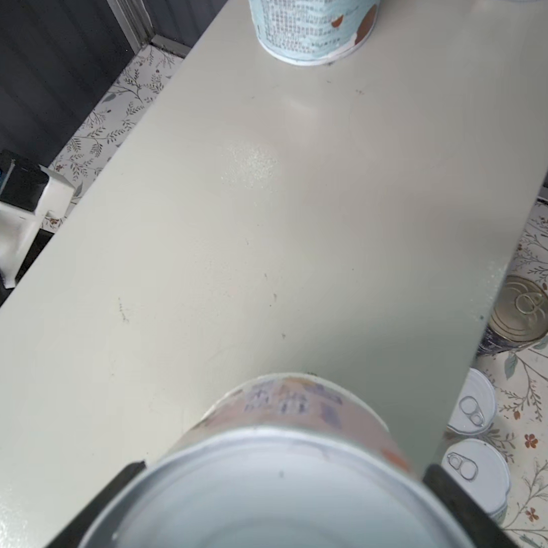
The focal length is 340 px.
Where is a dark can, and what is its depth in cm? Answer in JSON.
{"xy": [518, 309], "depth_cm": 38.3}
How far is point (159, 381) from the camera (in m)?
0.154
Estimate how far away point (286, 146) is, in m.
0.183
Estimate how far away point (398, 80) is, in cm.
18.7
